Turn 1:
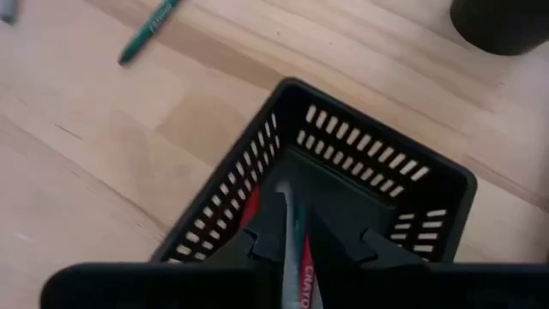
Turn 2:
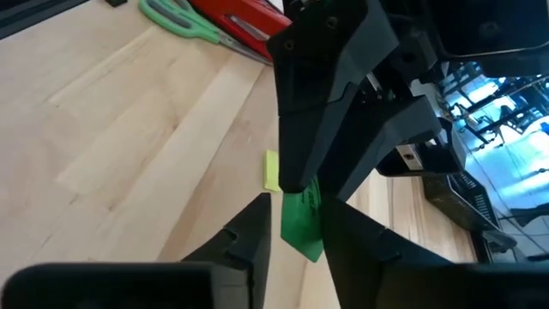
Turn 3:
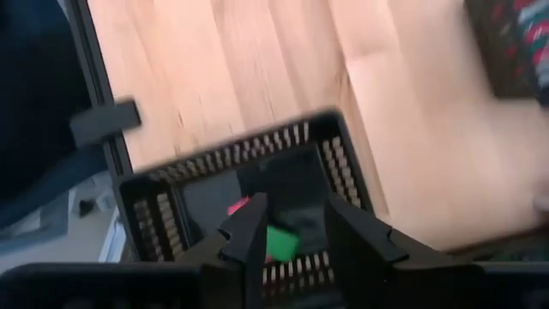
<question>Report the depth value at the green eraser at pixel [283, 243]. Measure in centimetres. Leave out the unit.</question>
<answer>20.9</answer>
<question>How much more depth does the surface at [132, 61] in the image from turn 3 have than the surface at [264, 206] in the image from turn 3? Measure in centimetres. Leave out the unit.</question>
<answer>13.9</answer>
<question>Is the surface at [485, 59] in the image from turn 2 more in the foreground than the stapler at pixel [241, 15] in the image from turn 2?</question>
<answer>Yep.</answer>
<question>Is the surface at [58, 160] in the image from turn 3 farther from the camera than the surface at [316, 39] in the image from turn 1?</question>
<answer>Yep.</answer>
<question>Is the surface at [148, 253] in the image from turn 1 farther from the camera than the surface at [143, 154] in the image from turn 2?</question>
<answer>Nope.</answer>
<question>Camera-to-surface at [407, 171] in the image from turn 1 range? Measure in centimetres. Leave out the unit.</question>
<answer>15.7</answer>
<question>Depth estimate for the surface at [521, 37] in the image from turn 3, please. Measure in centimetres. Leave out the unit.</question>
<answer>18.0</answer>
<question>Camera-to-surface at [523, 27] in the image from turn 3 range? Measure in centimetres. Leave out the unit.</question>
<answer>17.9</answer>
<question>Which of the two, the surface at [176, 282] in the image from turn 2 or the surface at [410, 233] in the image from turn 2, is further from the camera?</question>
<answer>surface at [410, 233] in the image from turn 2</answer>
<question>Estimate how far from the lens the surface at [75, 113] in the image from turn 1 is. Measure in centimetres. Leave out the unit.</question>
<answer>20.1</answer>
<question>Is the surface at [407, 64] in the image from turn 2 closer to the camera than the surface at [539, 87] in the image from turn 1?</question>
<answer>Yep.</answer>
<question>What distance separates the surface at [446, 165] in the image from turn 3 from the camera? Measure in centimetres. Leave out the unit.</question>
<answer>21.4</answer>
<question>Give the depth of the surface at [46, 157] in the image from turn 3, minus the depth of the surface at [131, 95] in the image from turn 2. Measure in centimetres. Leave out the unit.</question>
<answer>20.7</answer>
